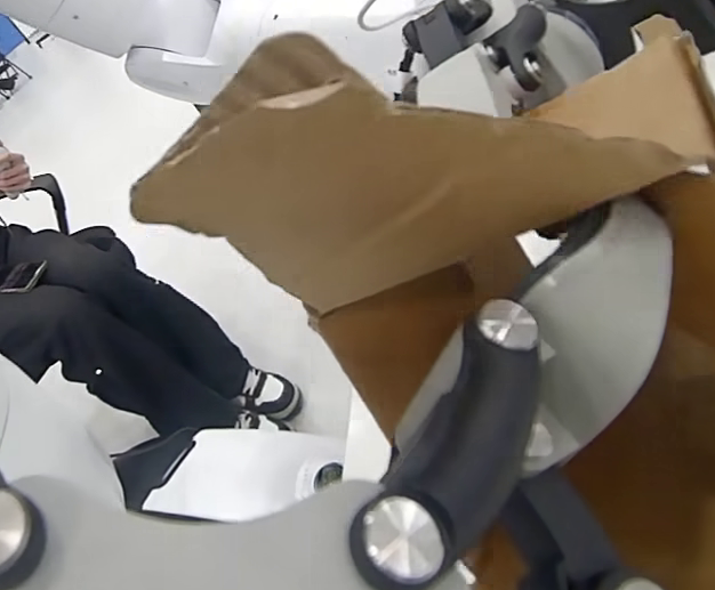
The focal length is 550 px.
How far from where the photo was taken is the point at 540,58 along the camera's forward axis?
0.174m

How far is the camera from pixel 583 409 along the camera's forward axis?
0.305 ft

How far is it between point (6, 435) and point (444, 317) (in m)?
0.335

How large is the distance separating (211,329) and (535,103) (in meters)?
1.031

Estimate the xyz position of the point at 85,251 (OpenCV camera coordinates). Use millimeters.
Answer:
(-512, -69, 972)

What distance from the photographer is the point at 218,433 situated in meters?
0.835

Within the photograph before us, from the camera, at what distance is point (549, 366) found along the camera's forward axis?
92mm

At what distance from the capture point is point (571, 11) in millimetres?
232

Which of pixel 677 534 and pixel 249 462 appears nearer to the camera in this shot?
pixel 677 534

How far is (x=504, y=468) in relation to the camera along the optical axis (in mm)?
80

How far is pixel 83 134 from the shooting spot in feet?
9.053

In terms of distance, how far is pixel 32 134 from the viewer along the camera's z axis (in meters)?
3.119

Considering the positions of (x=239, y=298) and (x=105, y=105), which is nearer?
(x=239, y=298)

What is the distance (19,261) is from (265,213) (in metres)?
1.099

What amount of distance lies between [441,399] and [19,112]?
4446 mm

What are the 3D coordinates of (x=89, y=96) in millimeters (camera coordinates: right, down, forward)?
(-1690, -1225, 3088)

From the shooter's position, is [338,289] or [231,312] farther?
[231,312]

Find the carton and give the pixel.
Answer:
(706, 381)
